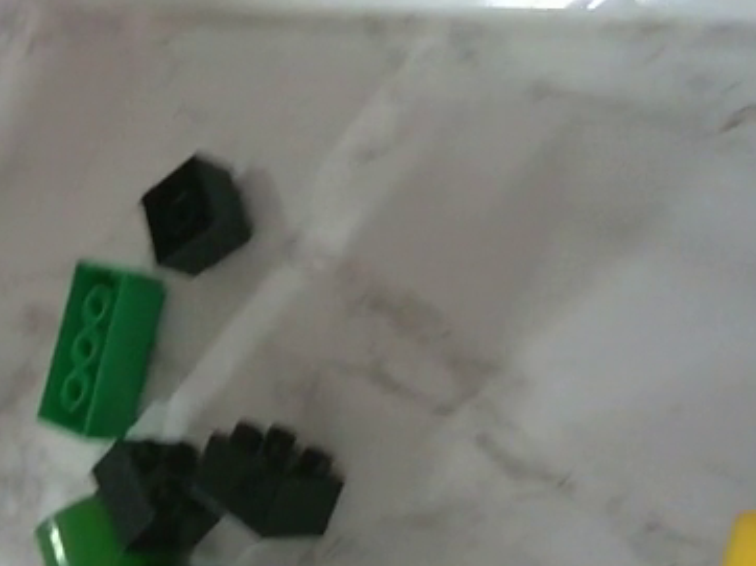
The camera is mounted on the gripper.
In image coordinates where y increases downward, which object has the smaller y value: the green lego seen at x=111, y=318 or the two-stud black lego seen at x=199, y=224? the two-stud black lego
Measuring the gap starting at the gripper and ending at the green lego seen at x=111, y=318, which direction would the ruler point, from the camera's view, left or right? left
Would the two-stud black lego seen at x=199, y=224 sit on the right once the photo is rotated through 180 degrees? yes
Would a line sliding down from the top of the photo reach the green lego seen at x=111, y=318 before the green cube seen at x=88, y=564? yes
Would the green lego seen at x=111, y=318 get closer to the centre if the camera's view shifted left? yes
